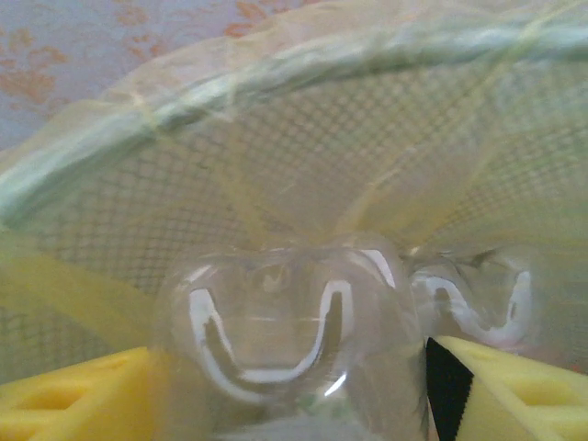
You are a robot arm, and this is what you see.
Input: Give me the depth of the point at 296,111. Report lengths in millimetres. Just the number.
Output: 80
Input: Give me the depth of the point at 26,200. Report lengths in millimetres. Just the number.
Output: 62
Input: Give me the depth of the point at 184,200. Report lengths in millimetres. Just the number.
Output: 85
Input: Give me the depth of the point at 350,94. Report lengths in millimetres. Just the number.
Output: 80
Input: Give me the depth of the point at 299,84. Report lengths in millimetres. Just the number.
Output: 76
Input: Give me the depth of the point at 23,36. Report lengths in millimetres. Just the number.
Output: 174
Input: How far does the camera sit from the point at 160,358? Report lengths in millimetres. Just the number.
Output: 90
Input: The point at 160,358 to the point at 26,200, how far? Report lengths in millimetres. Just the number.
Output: 49
